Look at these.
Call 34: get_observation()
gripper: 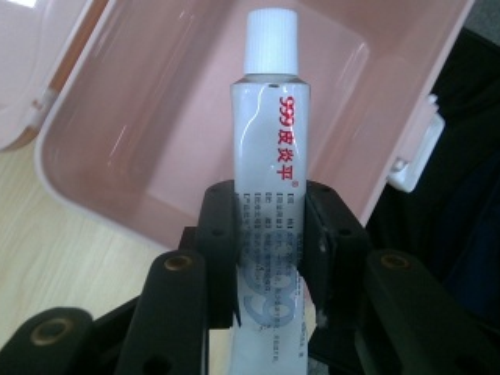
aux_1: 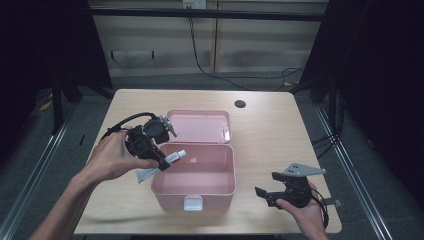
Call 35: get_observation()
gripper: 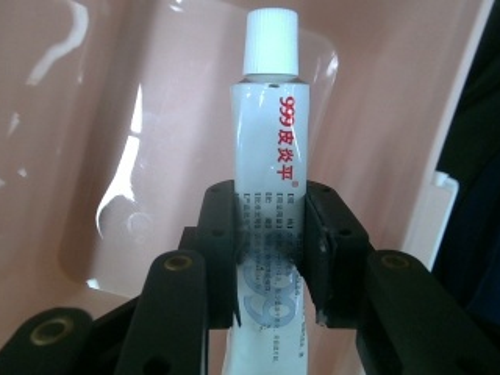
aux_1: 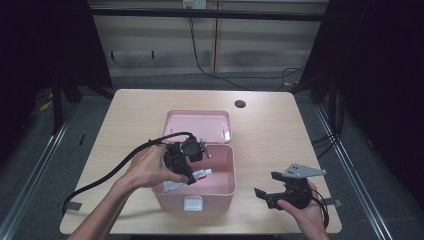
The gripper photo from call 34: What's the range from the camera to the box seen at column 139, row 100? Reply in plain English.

Judging by eye, the box seen at column 139, row 100 is 27.0 cm from the camera.

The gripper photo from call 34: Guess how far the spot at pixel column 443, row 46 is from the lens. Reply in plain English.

The spot at pixel column 443, row 46 sits 17.3 cm from the camera.

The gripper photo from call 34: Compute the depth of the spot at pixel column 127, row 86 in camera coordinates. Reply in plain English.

Seen from the camera, the spot at pixel column 127, row 86 lies at a depth of 24.3 cm.

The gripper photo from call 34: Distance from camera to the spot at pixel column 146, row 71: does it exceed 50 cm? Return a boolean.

false

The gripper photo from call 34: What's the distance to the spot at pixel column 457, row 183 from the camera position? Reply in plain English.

The distance between the camera and the spot at pixel column 457, row 183 comes out to 37.0 cm.

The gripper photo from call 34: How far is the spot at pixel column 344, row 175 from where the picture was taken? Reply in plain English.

The camera sees the spot at pixel column 344, row 175 at a depth of 23.7 cm.

